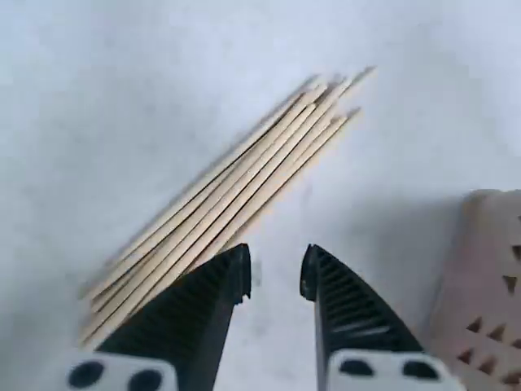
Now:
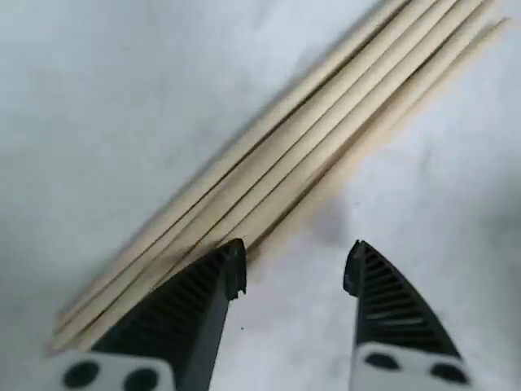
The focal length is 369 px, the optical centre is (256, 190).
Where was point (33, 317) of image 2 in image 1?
[53, 286]
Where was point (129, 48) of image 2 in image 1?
[130, 114]
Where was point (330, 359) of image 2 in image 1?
[256, 311]
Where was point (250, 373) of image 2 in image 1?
hidden
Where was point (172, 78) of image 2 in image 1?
[156, 131]
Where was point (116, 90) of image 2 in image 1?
[120, 138]
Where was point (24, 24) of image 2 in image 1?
[64, 99]
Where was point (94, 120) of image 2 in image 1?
[105, 156]
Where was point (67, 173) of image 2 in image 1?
[85, 188]
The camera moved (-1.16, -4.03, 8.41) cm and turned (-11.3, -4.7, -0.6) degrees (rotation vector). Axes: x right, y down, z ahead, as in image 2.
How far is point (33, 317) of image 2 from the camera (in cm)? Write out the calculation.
Same point in image 1: (53, 286)
Lens distortion: small
Corrected for the turn = (53, 286) rotated by (11.3, 4.7, 0.6) degrees = (96, 207)
Disparity in y = 207 − 317 = -110 px
Pixels from centre = 207 − 190 = 17 px
Depth = (focal length × move down − pixels from centre × move ahead) / disparity = (369 × (-4.03) − 17 × 8.41) / (-110) = (-1487.07 − 142.97) / (-110) = -1630.04 / (-110) = 14.8 cm
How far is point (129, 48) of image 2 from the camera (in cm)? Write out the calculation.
Same point in image 1: (130, 114)
Lens distortion: small
Corrected for the turn = (130, 114) rotated by (11.3, 4.7, 0.6) degrees = (158, 36)
Disparity in x = 158 − 129 = 29 px
Pixels from centre = 158 − 256 = -98 px
Depth = (focal length × move right − pixels from centre × move ahead) / disparity = (369 × (-1.16) − (-98) × 8.41) / 29 = (-428.04 − (-824.18)) / 29 = 396.14 / 29 = 13.7 cm
